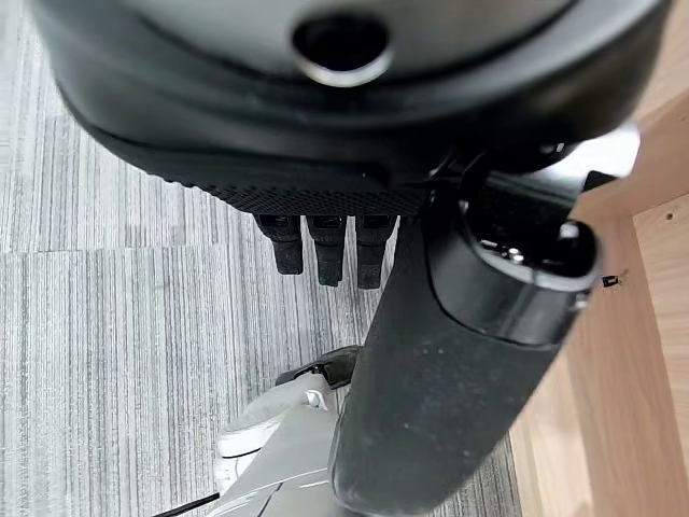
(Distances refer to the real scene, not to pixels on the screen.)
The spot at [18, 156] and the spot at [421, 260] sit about 84.3 centimetres from each other.
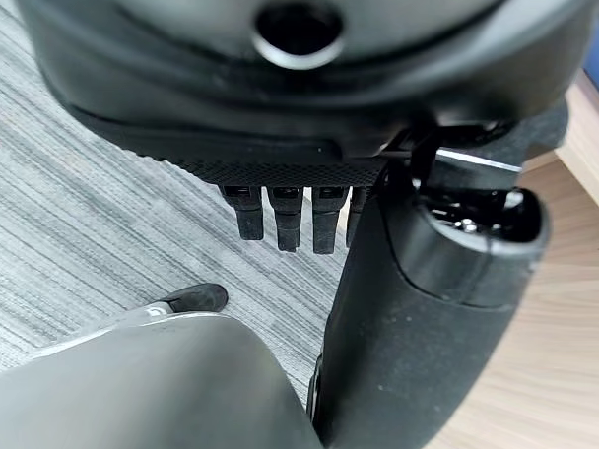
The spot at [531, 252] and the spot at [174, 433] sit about 8.9 centimetres from each other.
